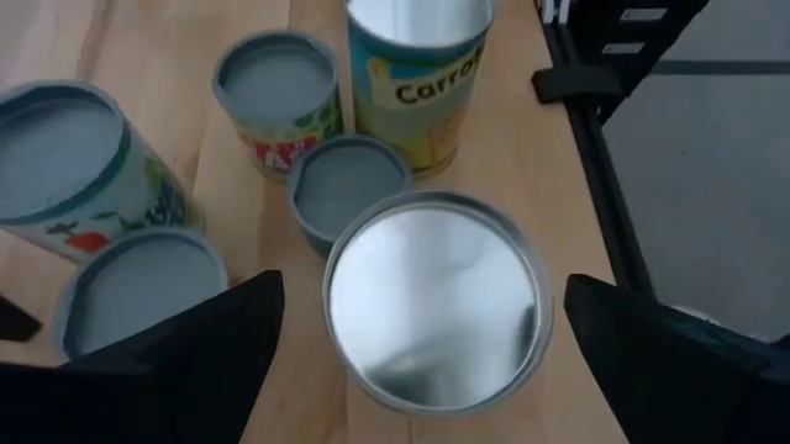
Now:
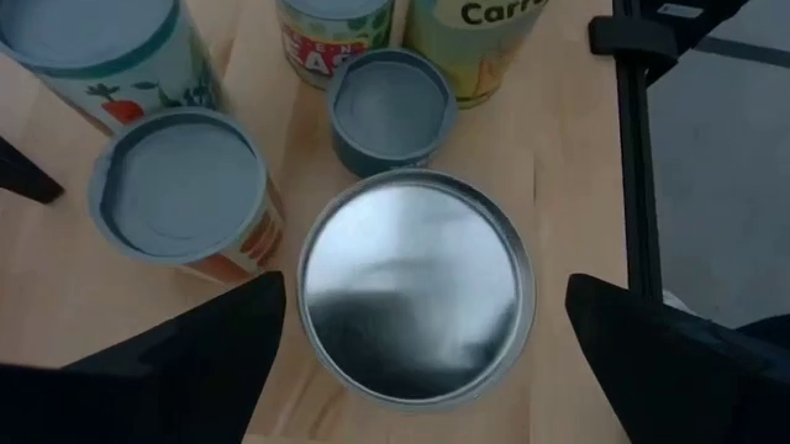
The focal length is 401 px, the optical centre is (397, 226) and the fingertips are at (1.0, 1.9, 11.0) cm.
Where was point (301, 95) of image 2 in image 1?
[269, 193]
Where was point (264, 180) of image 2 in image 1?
[226, 285]
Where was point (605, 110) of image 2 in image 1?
[564, 152]
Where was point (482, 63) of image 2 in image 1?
[430, 134]
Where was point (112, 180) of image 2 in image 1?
[77, 310]
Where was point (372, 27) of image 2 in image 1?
[319, 122]
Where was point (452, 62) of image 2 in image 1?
[402, 138]
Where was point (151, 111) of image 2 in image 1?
[114, 237]
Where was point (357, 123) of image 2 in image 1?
[318, 210]
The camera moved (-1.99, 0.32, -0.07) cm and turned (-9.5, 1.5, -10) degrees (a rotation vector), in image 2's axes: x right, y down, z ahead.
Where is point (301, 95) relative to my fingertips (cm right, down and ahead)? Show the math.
Same point in image 1: (269, 193)
Lens distortion: small
With the camera's turn undone = (269, 193) rotated by (9.5, -1.5, 10) degrees = (267, 100)
Parallax in x = 267 − 301 = -34 px
Pixels from centre = 267 − 397 = -130 px
Depth = (focal length × move right − pixels from centre × move ahead) / parallax = (401 × (-1.99) − (-130) × (-0.07)) / (-34) = (-797.99 − 9.1) / (-34) = -807.09 / (-34) = 23.7 cm
Right of the camera = (x − centre x) × depth / focal length = (301 − 397) × 23.7 / 401 = -5.7 cm
Down from the camera = (y − centre y) × depth / focal length = (95 − 226) × 23.7 / 401 = -7.7 cm
Offset = (right, down, depth) − fingertips = (-5.7, -7.7, 23.7) − (1.0, 1.9, 11.0) = (-6.7, -9.6, 12.7) cm
Is that point where the fingertips would close? no
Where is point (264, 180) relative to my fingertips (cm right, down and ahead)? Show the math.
Same point in image 1: (226, 285)
Lens distortion: small
With the camera's turn undone = (226, 285) rotated by (9.5, -1.5, 10) degrees = (212, 187)
Parallax in x = 212 − 264 = -52 px
Pixels from centre = 212 − 397 = -185 px
Depth = (focal length × move right − pixels from centre × move ahead) / parallax = (401 × (-1.99) − (-185) × (-0.07)) / (-52) = (-797.99 − 12.95) / (-52) = -810.94 / (-52) = 15.6 cm
Right of the camera = (x − centre x) × depth / focal length = (264 − 397) × 15.6 / 401 = -5.2 cm
Down from the camera = (y − centre y) × depth / focal length = (180 − 226) × 15.6 / 401 = -1.8 cm
Offset = (right, down, depth) − fingertips = (-5.2, -1.8, 15.6) − (1.0, 1.9, 11.0) = (-6.2, -3.7, 4.6) cm
Is that point where the fingertips would close? no
